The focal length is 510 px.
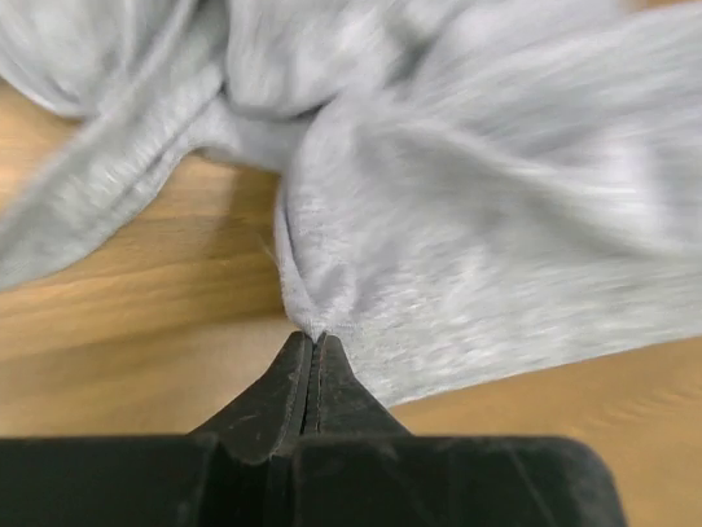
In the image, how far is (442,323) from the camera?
207 mm

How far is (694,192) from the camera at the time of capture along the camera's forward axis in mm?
208

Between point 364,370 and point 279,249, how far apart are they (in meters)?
0.059

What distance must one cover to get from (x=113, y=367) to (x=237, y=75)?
117 millimetres

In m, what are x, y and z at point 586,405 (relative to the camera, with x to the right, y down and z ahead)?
(0.141, 0.086, 0.303)

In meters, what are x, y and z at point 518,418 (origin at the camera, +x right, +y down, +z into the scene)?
(0.093, 0.087, 0.280)

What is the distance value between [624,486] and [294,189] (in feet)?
0.980

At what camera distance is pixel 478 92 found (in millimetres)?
202

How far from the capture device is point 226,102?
18.9cm

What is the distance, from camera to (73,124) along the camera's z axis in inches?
6.98

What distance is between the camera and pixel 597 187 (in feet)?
0.634

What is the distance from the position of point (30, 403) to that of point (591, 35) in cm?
26.0

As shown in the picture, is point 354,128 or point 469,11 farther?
point 469,11

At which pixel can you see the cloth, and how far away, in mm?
(475, 203), 198 mm

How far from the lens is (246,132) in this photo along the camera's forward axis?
192 mm

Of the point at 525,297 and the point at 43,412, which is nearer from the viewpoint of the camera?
the point at 43,412

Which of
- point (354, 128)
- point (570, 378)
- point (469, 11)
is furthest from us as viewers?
point (570, 378)

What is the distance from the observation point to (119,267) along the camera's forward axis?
0.187 metres
